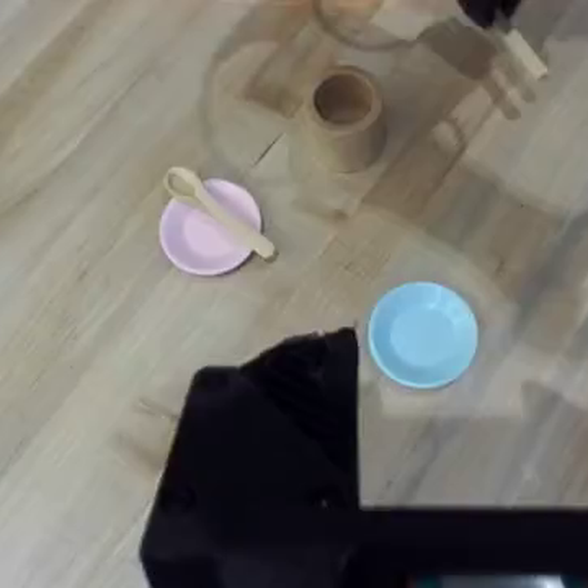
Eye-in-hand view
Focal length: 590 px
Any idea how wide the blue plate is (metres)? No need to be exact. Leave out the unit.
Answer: 0.08
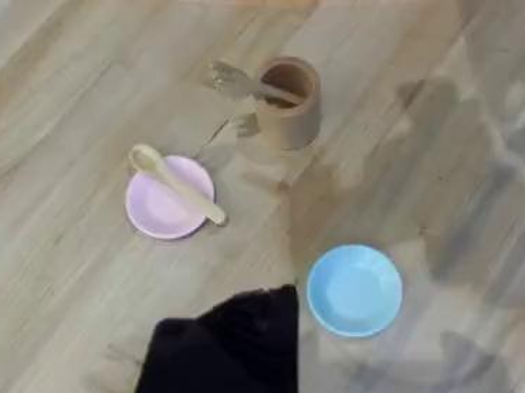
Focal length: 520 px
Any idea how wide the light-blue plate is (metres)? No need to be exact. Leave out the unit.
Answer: 0.08
